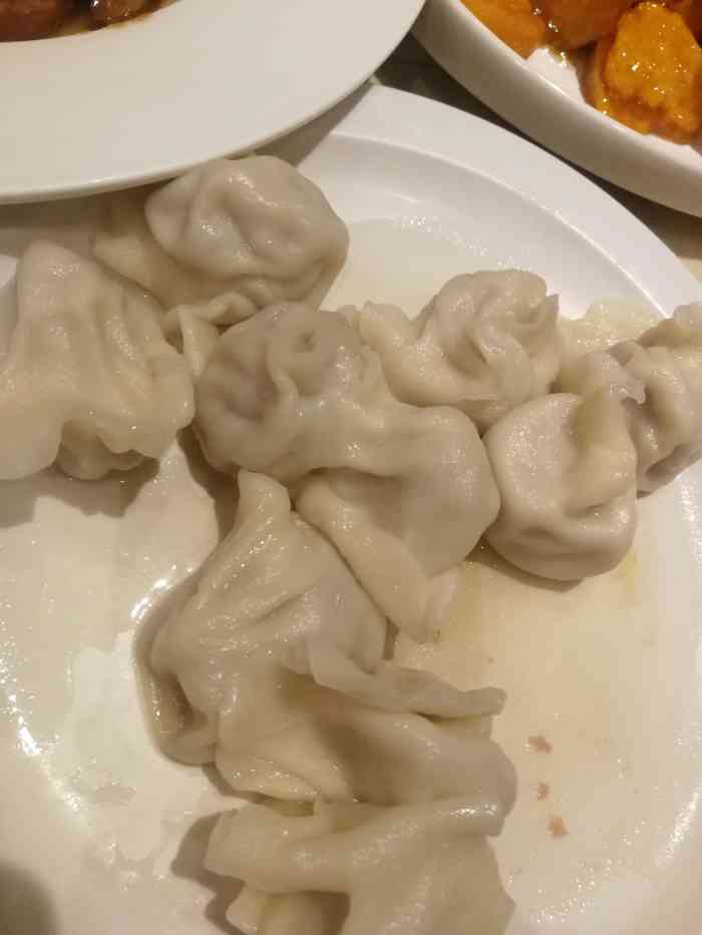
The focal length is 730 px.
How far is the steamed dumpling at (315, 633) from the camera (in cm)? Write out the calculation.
Endpoints: (225, 536), (508, 808)
Real size ≈ 9.1 cm
Size in pixels = sqrt((508 - 225)^2 + (808 - 536)^2) = 393 px
Depth = focal length * real size / size in pixels = 730 * 9.1 / 393 = 16.9 cm
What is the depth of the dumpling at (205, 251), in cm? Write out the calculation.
Endpoints: (110, 270), (335, 212)
Real size ≈ 6.7 cm
Size in pixels = sqrt((335 - 110)^2 + (270 - 212)^2) = 232 px
Depth = focal length * real size / size in pixels = 730 * 6.7 / 232 = 21.1 cm
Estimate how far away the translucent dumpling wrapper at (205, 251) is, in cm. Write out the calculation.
Endpoints: (98, 260), (327, 200)
Real size ≈ 6.8 cm
Size in pixels = sqrt((327 - 98)^2 + (260 - 200)^2) = 237 px
Depth = focal length * real size / size in pixels = 730 * 6.8 / 237 = 20.9 cm
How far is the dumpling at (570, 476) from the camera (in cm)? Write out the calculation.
Endpoints: (560, 393), (560, 582)
Real size ≈ 5.4 cm
Size in pixels = 582 - 393 = 189 px
Depth = focal length * real size / size in pixels = 730 * 5.4 / 189 = 20.9 cm
